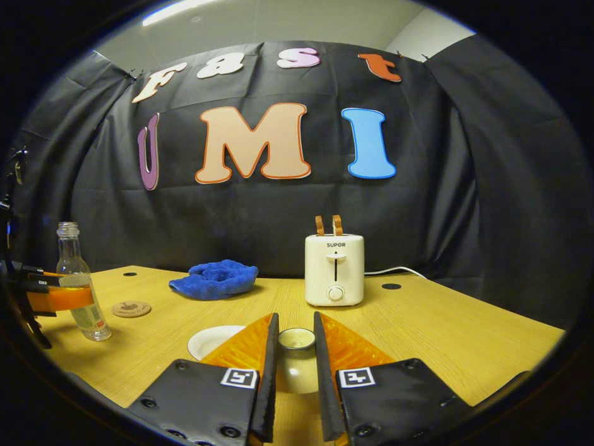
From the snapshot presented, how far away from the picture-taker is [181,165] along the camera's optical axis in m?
0.623

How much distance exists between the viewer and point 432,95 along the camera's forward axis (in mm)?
586

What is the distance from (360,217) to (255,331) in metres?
0.584

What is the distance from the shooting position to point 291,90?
64.6 cm

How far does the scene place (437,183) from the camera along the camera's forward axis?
0.578 metres

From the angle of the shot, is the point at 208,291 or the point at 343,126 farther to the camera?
the point at 343,126

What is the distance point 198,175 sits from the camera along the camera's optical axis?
62.8 cm

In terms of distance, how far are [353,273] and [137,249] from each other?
0.759 m

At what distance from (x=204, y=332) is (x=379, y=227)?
592mm

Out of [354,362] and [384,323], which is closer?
[354,362]

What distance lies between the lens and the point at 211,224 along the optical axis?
653mm

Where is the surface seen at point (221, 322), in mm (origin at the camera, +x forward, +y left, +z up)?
(322, 143, -210)

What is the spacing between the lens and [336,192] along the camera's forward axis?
647mm

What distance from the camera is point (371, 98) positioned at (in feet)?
2.104

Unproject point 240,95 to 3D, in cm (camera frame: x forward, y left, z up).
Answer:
(63.5, 22.0, 56.8)

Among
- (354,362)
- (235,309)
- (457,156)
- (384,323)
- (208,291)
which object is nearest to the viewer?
(354,362)

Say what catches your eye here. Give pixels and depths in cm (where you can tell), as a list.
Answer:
- teacup lid [297,340]: 11.1 cm
- round coaster [131,309]
- white toaster [335,270]: 41.1 cm
- crumpled blue cloth [216,278]

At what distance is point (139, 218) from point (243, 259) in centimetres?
43.4
